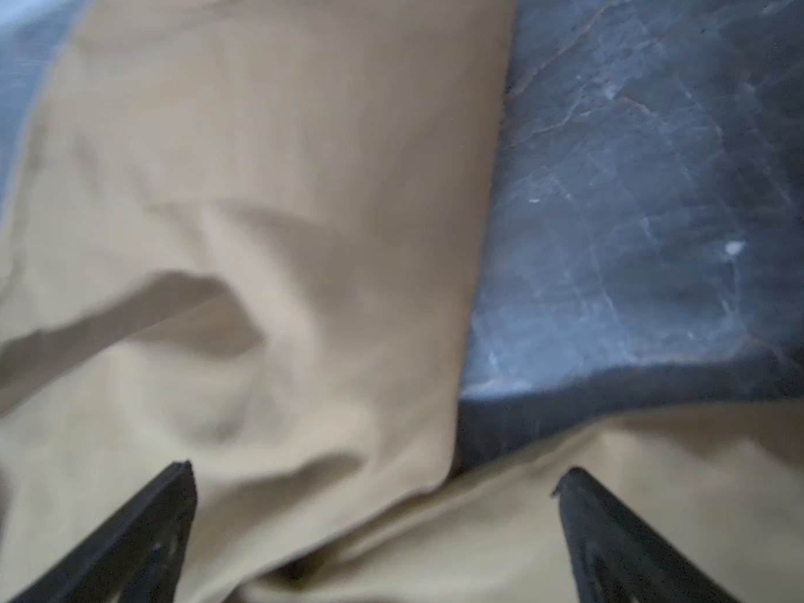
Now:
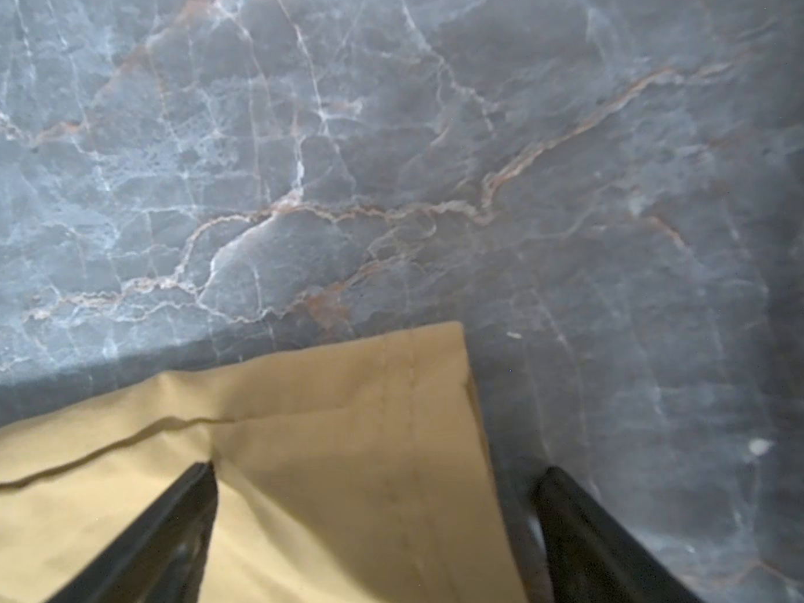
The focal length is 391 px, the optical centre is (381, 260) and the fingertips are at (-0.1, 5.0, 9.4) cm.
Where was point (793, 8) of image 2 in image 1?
out of view
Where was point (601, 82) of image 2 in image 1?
[573, 15]
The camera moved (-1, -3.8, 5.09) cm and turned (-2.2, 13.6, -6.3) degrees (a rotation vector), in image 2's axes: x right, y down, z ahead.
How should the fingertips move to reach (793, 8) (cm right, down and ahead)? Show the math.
Match in image 1: out of view, so can't triangulate
Depth by eye ≈ 8.3 cm
Right of the camera ≈ 8.8 cm
Down from the camera ≈ -5.0 cm
From the fingertips = (right, down, depth) - fingertips = (8.8, -5.0, 8.3) - (-0.1, 5.0, 9.4) = (8.9, -10.0, -1.1) cm
Between the fingers? no
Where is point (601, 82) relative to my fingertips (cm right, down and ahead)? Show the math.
Match in image 1: (573, 15)
Lens distortion: small
With the camera's turn undone = (573, 15) rotated by (2.2, -13.6, 6.3) degrees = (495, 33)
Parallax in x = 495 - 601 = -106 px
Pixels from centre = 495 - 381 = 114 px
Depth = (focal length × move right - pixels from centre × move ahead) / parallax = (391 × (-1) - 114 × 5.09) / (-106) = (-391 - 580.26) / (-106) = -971.26 / (-106) = 9.2 cm
Right of the camera ≈ 5.2 cm
Down from the camera ≈ -3.9 cm
From the fingertips = (right, down, depth) - fingertips = (5.2, -3.9, 9.2) - (-0.1, 5.0, 9.4) = (5.3, -8.9, -0.2) cm
Between the fingers? no
